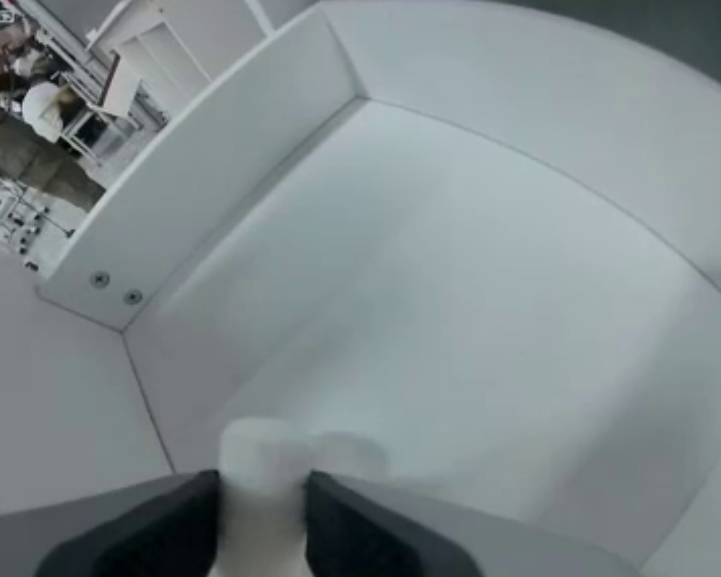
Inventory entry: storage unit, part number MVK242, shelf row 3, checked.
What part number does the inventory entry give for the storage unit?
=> MVK242
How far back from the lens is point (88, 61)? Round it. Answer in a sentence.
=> Point (88, 61) lies at roughly 121cm from the camera.
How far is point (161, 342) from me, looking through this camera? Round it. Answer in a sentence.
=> In this image, the depth of point (161, 342) is roughly 19cm.
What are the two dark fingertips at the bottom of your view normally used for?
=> They are used for gripping and holding objects.
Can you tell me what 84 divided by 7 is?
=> It is 12
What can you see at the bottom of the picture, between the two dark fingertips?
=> It is a smooth white cylinder-like object with a rounded top.
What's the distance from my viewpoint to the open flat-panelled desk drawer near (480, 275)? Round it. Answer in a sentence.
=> The open flat-panelled desk drawer near (480, 275) has a depth from the camera of 17cm.
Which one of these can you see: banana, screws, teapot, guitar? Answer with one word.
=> Screws
